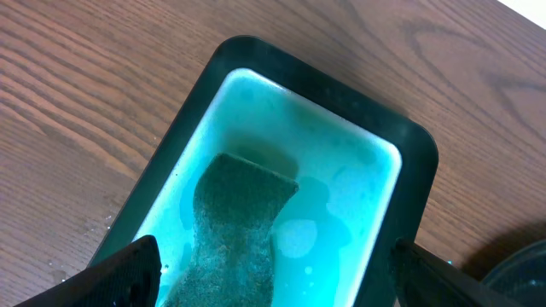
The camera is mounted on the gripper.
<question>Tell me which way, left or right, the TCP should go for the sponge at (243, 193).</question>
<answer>Left, I think.</answer>
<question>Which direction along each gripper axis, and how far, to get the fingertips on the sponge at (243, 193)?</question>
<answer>Shift 21 mm to the left, 33 mm down and 85 mm forward.</answer>
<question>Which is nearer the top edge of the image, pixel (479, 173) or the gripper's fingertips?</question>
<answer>Pixel (479, 173) is closer to the top edge than the gripper's fingertips.</answer>
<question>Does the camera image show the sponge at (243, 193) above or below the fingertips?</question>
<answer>The sponge at (243, 193) appears above the fingertips in the camera image.</answer>
